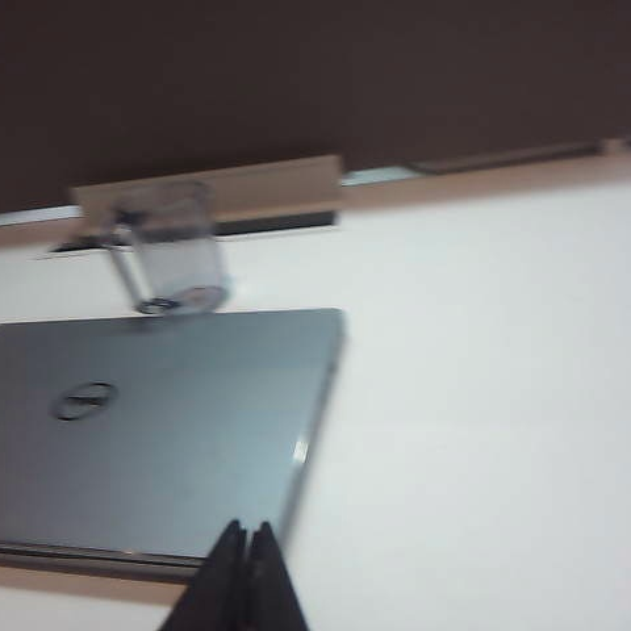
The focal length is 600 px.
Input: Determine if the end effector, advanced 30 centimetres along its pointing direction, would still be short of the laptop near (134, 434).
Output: No
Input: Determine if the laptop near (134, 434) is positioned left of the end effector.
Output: Yes
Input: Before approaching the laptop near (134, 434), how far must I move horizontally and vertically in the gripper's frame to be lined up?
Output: Left: 10.0 centimetres, down: 17.0 centimetres
